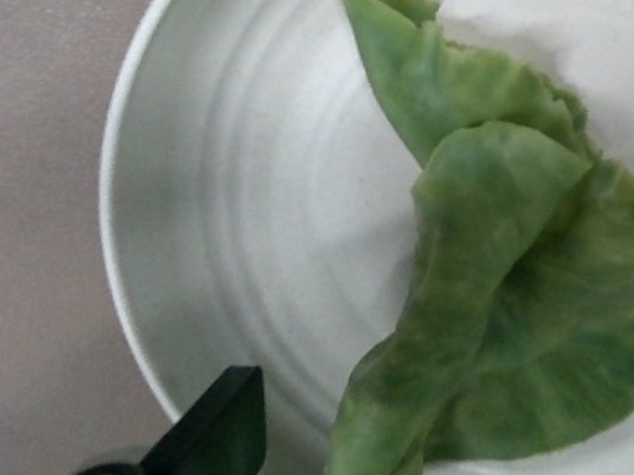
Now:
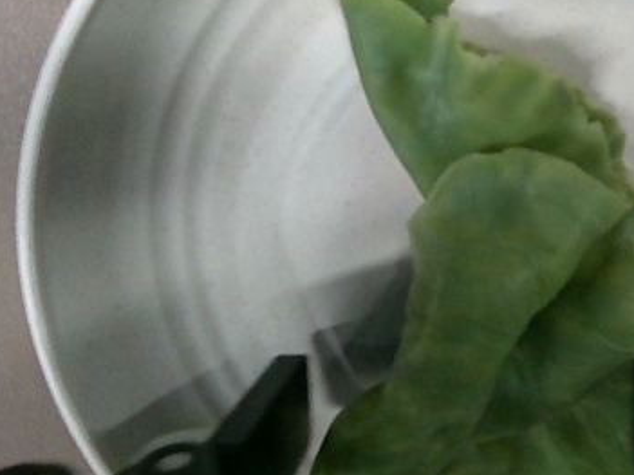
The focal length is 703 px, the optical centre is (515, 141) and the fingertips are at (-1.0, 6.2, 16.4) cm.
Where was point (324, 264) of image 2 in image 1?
[344, 233]
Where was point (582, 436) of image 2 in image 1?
[569, 370]
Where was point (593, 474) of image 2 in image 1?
[581, 405]
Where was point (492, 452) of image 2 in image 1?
[491, 385]
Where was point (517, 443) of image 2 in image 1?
[513, 378]
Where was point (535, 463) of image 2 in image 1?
[530, 396]
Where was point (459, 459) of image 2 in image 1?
[463, 391]
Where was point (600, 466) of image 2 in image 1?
[586, 398]
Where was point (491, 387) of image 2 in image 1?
[485, 320]
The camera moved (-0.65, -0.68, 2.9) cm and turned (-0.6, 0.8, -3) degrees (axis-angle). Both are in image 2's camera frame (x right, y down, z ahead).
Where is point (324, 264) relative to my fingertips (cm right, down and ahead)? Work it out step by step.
Match in image 1: (344, 233)
Lens distortion: small
Corrected for the turn = (344, 233) rotated by (0.6, -0.8, 3) degrees = (329, 216)
Shift in y = 216 - 264 = -48 px
Pixels from centre = 216 - 141 = 75 px
Depth = (focal length × move down - pixels from centre × move ahead) / shift = (703 × (-0.68) - 75 × 2.9) / (-48) = (-478.04 - 217.5) / (-48) = -695.54 / (-48) = 14.5 cm
Right of the camera = (x - centre x) × depth / focal length = (324 - 515) × 14.5 / 703 = -3.9 cm
Down from the camera = (y - centre y) × depth / focal length = (264 - 141) × 14.5 / 703 = 2.5 cm
From the fingertips = (right, down, depth) - fingertips = (-3.9, 2.5, 14.5) - (-1.0, 6.2, 16.4) = (-2.9, -3.7, -1.9) cm
Between the fingers? no
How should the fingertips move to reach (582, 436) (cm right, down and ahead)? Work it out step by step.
Match in image 1: (569, 370)
Lens distortion: small
Corrected for the turn = (569, 370) rotated by (0.6, -0.8, 3) degrees = (547, 364)
Shift in y = 364 - 436 = -72 px
Pixels from centre = 364 - 141 = 223 px
Depth = (focal length × move down - pixels from centre × move ahead) / shift = (703 × (-0.68) - 223 × 2.9) / (-72) = (-478.04 - 646.7) / (-72) = -1124.74 / (-72) = 15.6 cm
Right of the camera = (x - centre x) × depth / focal length = (582 - 515) × 15.6 / 703 = 1.5 cm
Down from the camera = (y - centre y) × depth / focal length = (436 - 141) × 15.6 / 703 = 6.5 cm
From the fingertips = (right, down, depth) - fingertips = (1.5, 6.5, 15.6) - (-1.0, 6.2, 16.4) = (2.5, 0.3, -0.8) cm
Between the fingers? maybe
